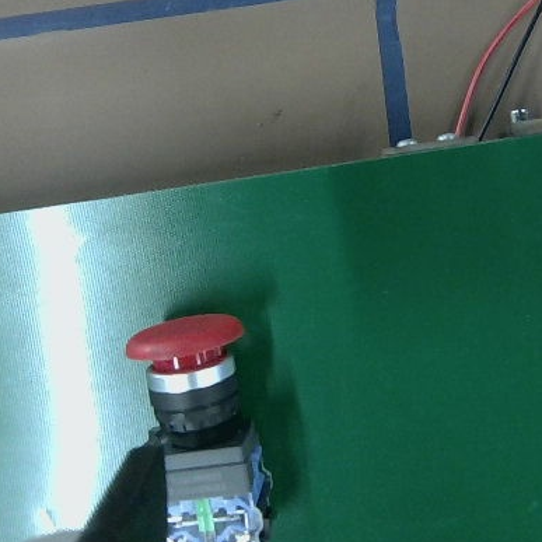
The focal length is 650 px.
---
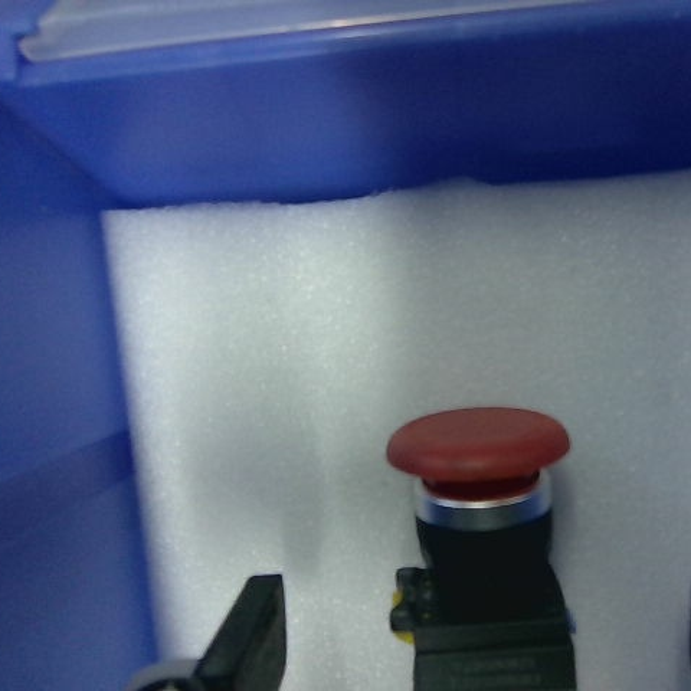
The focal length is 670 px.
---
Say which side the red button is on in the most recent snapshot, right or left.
Right
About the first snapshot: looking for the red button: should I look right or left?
Left
